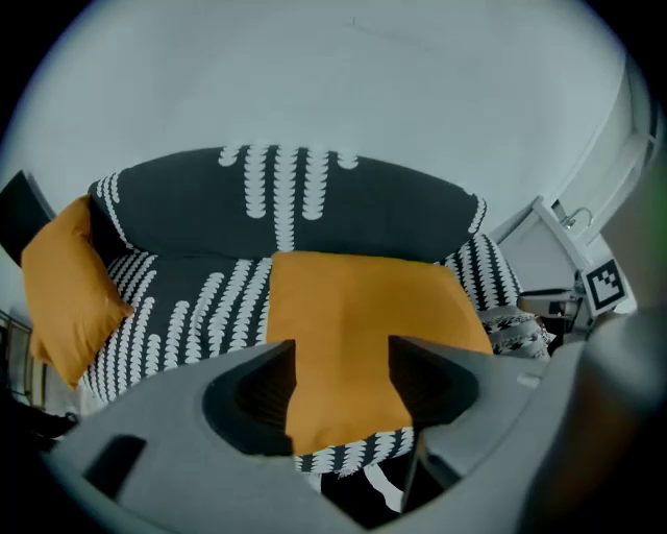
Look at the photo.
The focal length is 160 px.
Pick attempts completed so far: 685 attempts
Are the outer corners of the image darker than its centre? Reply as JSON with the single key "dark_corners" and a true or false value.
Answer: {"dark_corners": true}
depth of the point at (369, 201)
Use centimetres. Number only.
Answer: 35.3
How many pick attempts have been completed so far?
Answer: 685 attempts
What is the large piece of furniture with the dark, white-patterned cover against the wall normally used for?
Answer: It is normally used for sitting or lounging on.
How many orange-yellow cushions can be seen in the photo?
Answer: There are two orange-yellow cushions.
